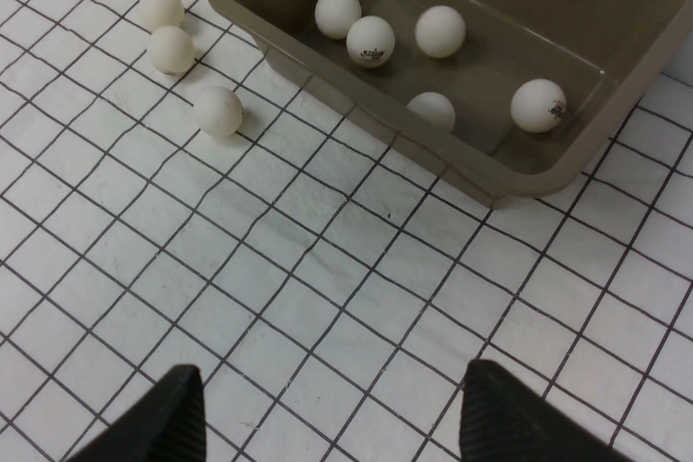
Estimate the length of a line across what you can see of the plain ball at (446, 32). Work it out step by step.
Physical size ≈ 4.1 cm
Edges: (415, 32), (465, 32)
Apparent size = 465 - 415 = 50 px
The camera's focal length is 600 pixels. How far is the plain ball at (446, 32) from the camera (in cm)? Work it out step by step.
Distance = focal length × physical size / apparent size = 600 × 4.1 / 50 = 49.2 cm
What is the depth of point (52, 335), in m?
0.445
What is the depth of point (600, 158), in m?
0.475
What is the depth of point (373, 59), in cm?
50.0
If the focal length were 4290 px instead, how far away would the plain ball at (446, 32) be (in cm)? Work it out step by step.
Distance = focal length × physical size / apparent size = 4290 × 4.1 / 50 = 351.8 cm
